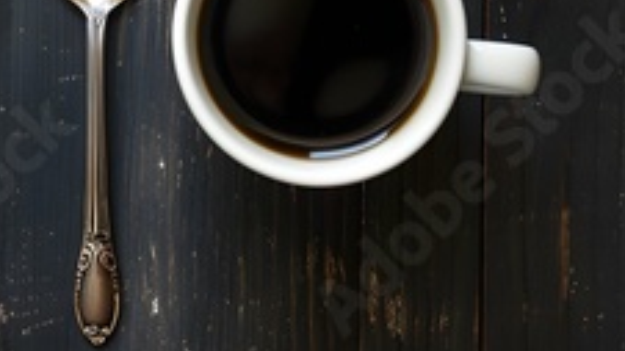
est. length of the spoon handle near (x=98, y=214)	9.5 cm.
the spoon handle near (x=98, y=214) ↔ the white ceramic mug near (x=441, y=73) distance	11.0 cm.
